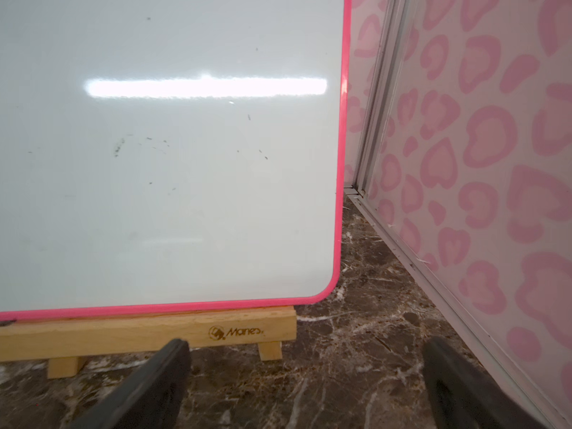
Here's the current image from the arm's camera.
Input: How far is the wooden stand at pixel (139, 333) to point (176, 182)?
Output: I'd say 0.097 meters.
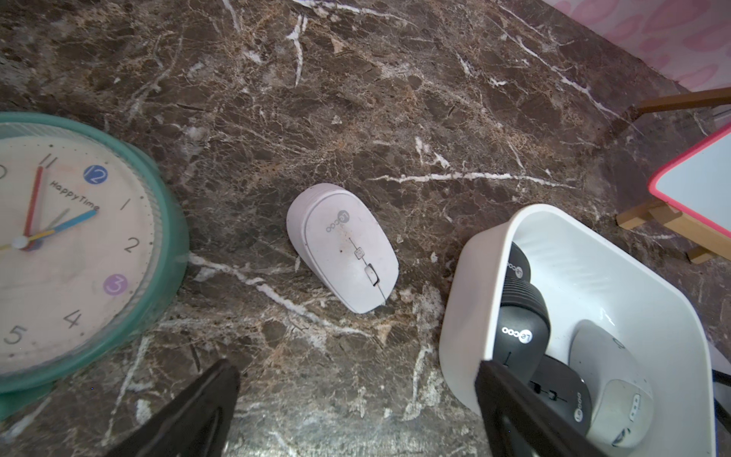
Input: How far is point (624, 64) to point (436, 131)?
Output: I'd say 0.424 meters.
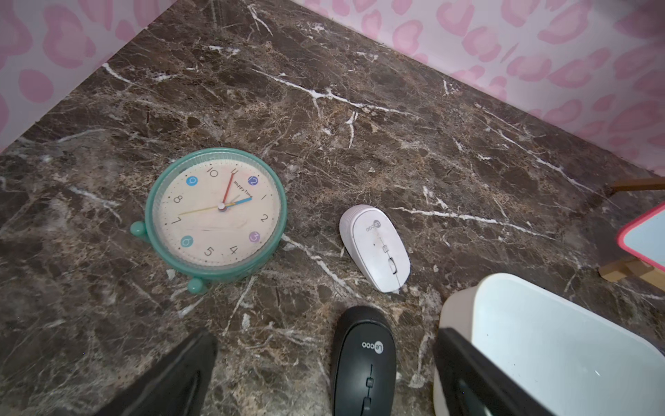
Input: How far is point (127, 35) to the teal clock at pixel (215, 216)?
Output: I'd say 0.325 meters.
